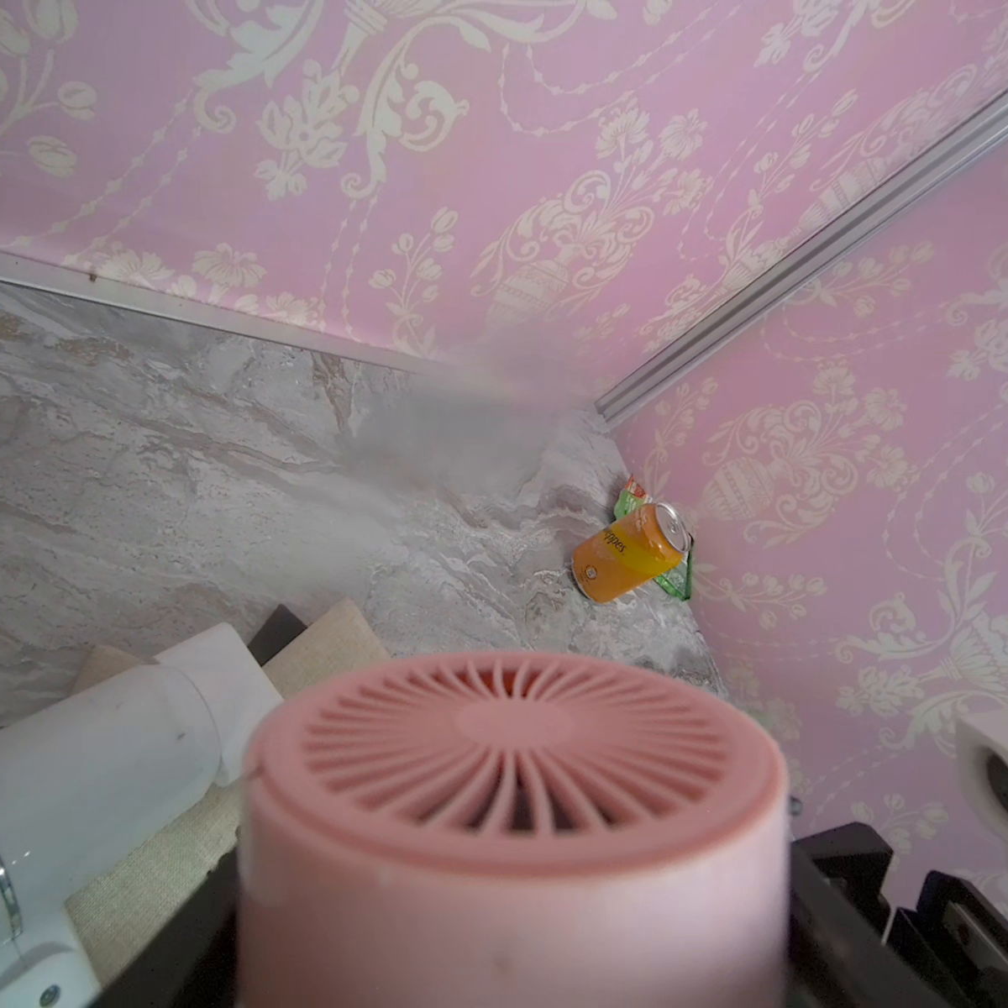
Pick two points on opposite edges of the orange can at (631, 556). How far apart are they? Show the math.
Physical size: about 6.2 cm
Opposite edges: (613, 524), (646, 581)
Size in pixels = sqrt((646 - 613)^2 + (581 - 524)^2) = 66 px
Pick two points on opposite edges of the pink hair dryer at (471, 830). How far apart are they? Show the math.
Physical size: about 6.1 cm
Opposite edges: (243, 830), (787, 830)
Size in pixels = 787 - 243 = 544 px
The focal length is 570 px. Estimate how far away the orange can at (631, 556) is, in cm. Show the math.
Depth = focal length * physical size / size in pixels = 570 * 6.2 / 66 = 53.5 cm
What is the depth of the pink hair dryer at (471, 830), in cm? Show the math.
Depth = focal length * physical size / size in pixels = 570 * 6.1 / 544 = 6.4 cm
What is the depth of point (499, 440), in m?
0.635
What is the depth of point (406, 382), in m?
0.565
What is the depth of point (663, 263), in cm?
64.4
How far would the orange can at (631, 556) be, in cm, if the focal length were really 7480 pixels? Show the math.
Depth = focal length * physical size / size in pixels = 7480 * 6.2 / 66 = 702.7 cm
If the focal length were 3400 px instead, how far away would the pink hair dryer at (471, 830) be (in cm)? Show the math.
Depth = focal length * physical size / size in pixels = 3400 * 6.1 / 544 = 38.1 cm
